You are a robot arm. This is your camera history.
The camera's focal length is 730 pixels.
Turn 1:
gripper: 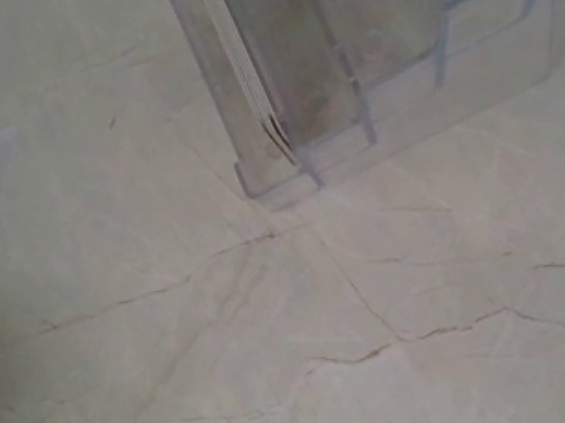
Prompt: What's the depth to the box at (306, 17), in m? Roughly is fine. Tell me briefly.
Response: Looks like 0.25 m.

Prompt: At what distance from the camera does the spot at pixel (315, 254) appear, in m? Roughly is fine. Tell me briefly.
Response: Maybe 0.25 m.

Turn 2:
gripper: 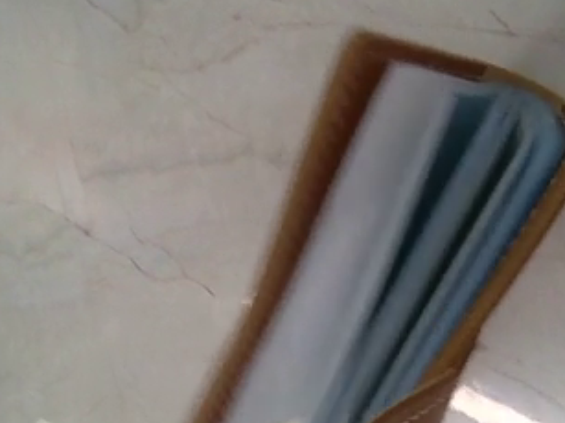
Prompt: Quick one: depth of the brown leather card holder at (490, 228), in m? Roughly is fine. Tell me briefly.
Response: Roughly 0.18 m.

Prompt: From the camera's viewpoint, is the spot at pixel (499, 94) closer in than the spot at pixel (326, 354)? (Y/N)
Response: Y

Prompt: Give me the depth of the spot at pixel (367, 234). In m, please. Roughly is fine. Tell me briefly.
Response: About 0.20 m.

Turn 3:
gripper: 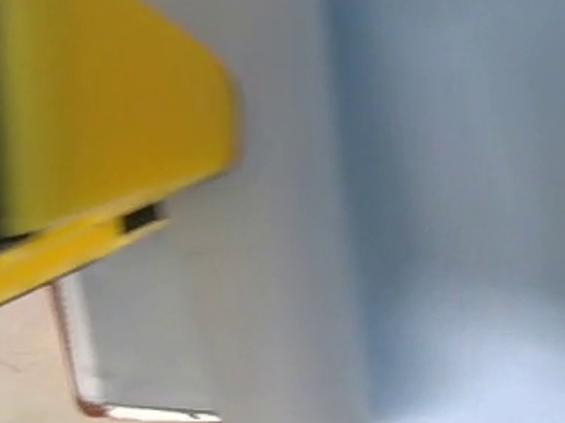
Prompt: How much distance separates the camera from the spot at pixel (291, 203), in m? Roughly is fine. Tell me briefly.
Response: 0.12 m from the camera.

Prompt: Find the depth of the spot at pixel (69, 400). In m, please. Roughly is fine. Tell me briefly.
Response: That's 0.22 m.

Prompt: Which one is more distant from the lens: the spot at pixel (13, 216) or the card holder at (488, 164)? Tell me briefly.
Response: The card holder at (488, 164) is farther.

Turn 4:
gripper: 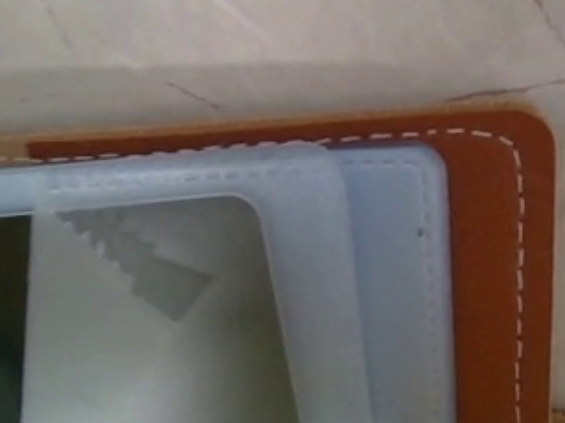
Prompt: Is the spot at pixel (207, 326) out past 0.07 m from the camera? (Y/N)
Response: Y

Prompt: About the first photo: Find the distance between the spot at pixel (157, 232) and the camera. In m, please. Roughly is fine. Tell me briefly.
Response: Around 0.27 m.

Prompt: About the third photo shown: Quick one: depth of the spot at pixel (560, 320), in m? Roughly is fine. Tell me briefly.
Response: That's 0.12 m.

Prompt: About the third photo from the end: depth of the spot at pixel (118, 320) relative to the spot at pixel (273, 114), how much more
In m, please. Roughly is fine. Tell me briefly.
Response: Roughly 0.04 m.

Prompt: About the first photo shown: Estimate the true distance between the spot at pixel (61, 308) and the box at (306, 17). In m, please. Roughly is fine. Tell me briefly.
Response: I get 0.14 m.

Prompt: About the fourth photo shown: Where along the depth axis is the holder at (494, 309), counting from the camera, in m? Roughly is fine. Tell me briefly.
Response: 0.08 m, roughly.

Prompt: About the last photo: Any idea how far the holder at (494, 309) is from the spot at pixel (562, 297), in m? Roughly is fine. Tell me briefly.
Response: Roughly 0.01 m in a straight line.

